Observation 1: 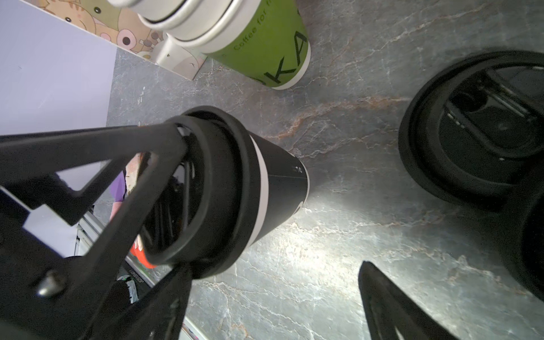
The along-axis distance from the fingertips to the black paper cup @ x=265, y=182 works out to 0.018 m.
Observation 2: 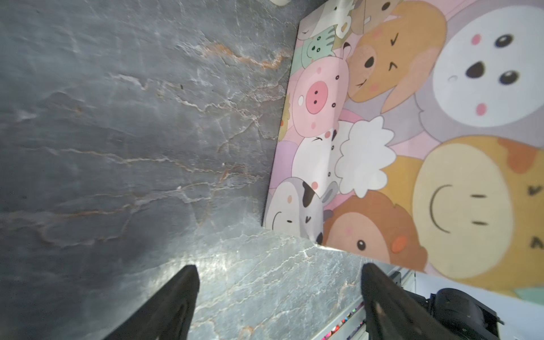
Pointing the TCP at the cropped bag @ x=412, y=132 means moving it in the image up.
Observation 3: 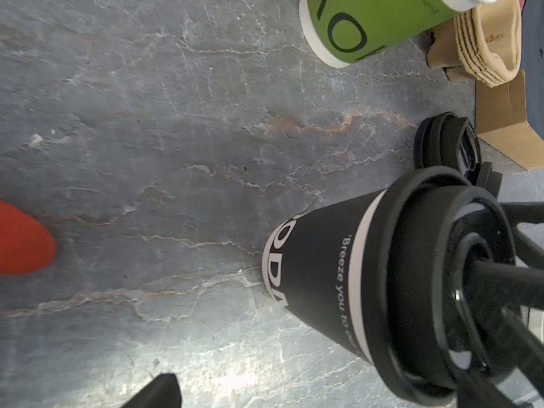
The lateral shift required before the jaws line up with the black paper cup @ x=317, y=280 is 0.003 m to the right.
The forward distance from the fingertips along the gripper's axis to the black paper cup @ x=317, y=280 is 0.032 m.
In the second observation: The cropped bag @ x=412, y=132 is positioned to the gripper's right.
